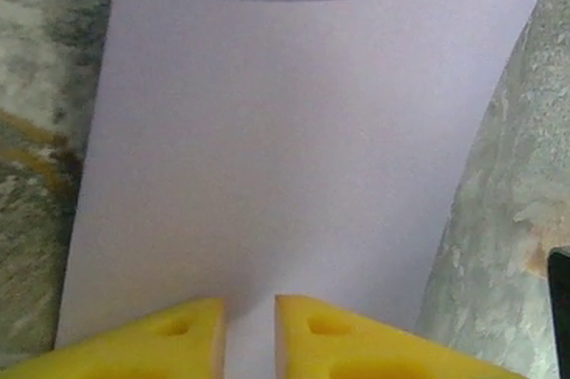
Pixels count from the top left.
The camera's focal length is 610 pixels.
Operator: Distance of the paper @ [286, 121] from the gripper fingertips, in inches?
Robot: About 1.3 in
